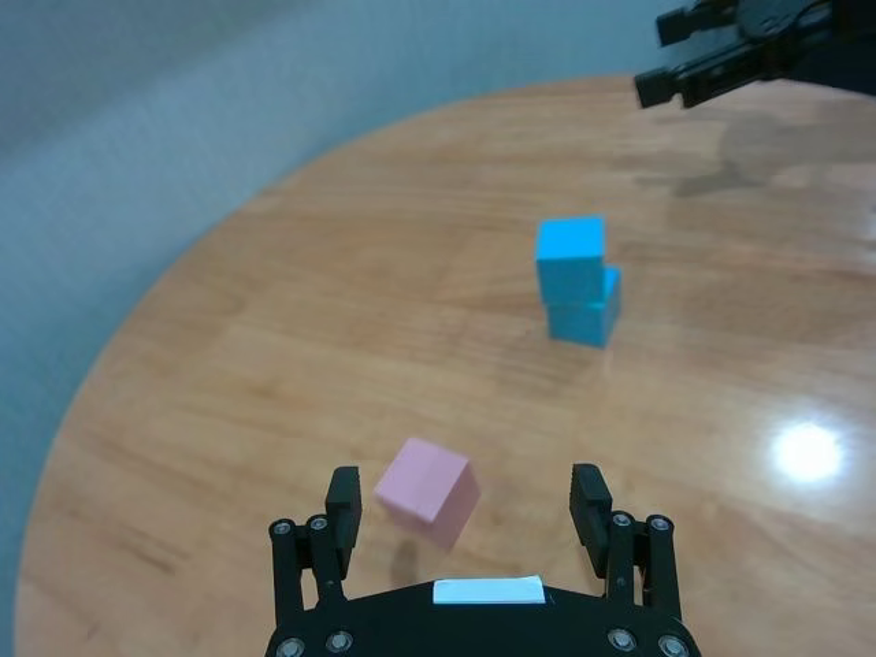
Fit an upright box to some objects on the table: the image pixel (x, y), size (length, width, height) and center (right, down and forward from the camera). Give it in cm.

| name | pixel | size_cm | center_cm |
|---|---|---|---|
| pink cube | [431, 490] | [3.3, 3.0, 3.1] | [-0.3, 7.2, 22.5] |

